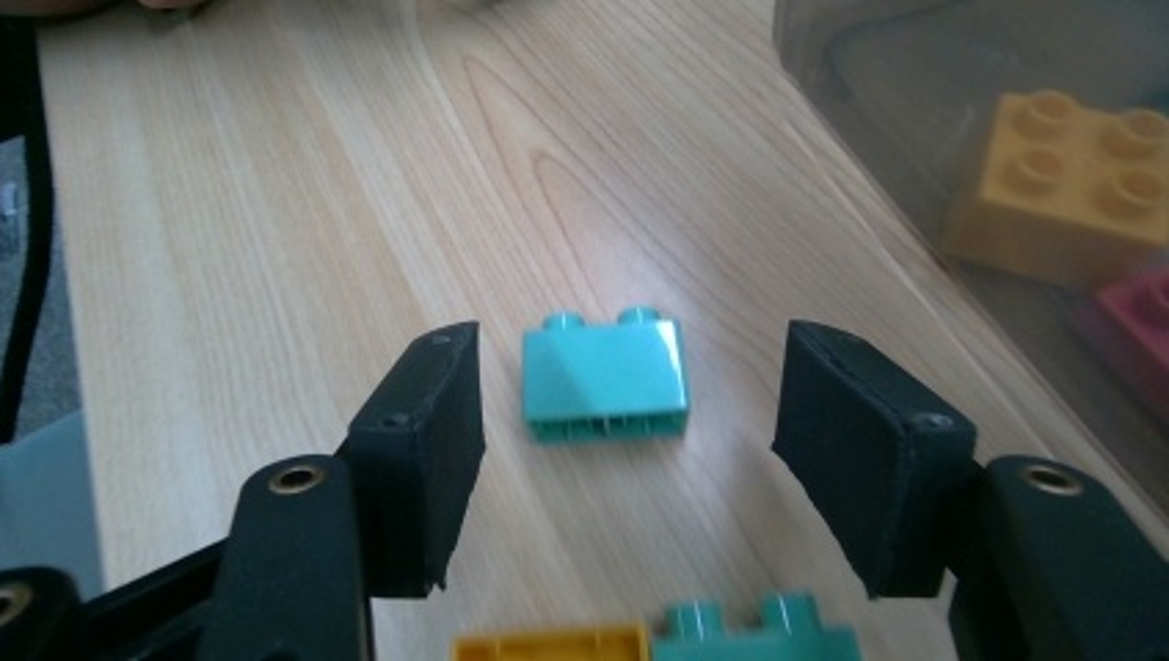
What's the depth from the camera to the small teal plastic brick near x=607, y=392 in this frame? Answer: around 4.5 inches
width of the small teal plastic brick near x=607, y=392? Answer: around 1.2 inches
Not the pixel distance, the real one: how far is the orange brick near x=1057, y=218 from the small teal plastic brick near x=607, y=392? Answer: around 3.6 inches
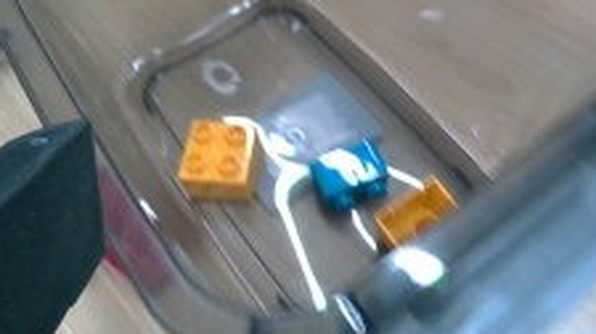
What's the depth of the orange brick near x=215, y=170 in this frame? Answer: around 10.3 inches
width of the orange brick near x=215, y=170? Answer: around 1.3 inches
